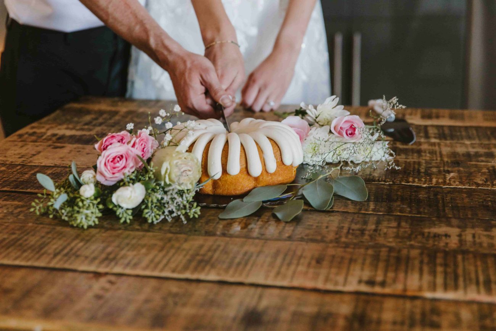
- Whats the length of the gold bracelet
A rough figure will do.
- I make the gold bracelet about 7 cm.
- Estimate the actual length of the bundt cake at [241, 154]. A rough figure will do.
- Estimated 20 cm.
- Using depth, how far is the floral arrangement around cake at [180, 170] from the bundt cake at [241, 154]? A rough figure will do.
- About 11 cm apart.
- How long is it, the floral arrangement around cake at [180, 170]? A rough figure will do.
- 53 cm.
